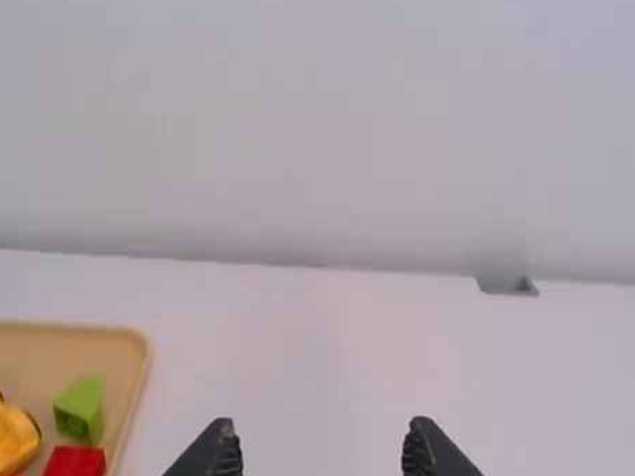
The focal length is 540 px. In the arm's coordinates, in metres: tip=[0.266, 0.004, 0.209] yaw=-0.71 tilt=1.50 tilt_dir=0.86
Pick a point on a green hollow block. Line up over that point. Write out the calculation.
Green hollow block: pixel (76, 406)
Going straight down, the gripper lands: below the picture
Gap right in the picture ≈ -0.152 m
Gap up in the picture ≈ 0.202 m
Picture right, in the arm's axes = (cos(yaw), sin(yaw)) = (cos(-0.71), sin(-0.71)) = (0.758, -0.652)
Picture up, in the arm's axes = (-sin(yaw), cos(yaw)) = (0.652, 0.758)
Move = gap right × picture right + gap up × picture up = -0.152 × (0.758, -0.652) + 0.202 × (0.652, 0.758) = (0.016, 0.252) m
Goal = tip + move = (0.266, 0.004) + (0.016, 0.252) = (0.282, 0.256) m
Distance to move = √(0.016² + 0.252²) = 0.253 m
Lined up before moving (within 0.02 m)? 0.253 ≥ 0.02, so no
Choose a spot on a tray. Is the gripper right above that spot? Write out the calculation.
Tray: pixel (33, 358)
Going straight down, the gripper lands: below the picture
Gap right in the picture ≈ -0.219 m
Gap up in the picture ≈ 0.275 m
Picture right, in the arm's axes = (cos(yaw), sin(yaw)) = (cos(-0.71), sin(-0.71)) = (0.758, -0.652)
Picture up, in the arm's axes = (-sin(yaw), cos(yaw)) = (0.652, 0.758)
Move = gap right × picture right + gap up × picture up = -0.219 × (0.758, -0.652) + 0.275 × (0.652, 0.758) = (0.013, 0.351) m
Goal = tip + move = (0.266, 0.004) + (0.013, 0.351) = (0.279, 0.355) m
Distance to move = √(0.013² + 0.351²) = 0.351 m
Lined up (within 0.02 m)? 0.351 ≥ 0.02, so no
